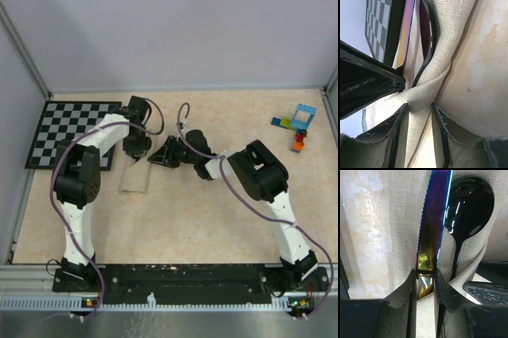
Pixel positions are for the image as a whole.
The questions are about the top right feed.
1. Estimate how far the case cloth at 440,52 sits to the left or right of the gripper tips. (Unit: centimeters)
1.7 centimeters to the right
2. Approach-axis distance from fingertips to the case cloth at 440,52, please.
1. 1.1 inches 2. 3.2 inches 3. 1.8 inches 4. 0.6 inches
4
